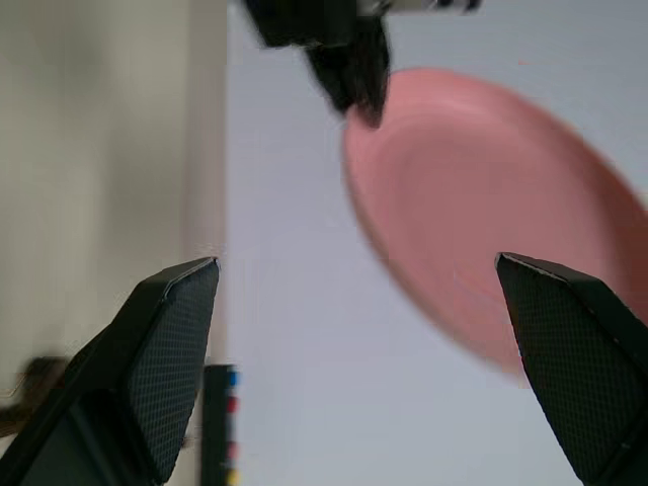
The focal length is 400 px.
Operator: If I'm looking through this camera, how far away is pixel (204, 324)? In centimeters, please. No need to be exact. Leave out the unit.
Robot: 9
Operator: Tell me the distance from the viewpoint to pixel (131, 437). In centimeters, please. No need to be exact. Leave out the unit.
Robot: 6
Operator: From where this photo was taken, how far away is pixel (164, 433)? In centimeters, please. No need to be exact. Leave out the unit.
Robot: 7
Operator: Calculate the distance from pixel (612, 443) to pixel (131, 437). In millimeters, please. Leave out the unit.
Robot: 76
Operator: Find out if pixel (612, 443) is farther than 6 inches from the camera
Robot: no
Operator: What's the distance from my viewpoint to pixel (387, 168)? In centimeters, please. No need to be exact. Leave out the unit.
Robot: 22
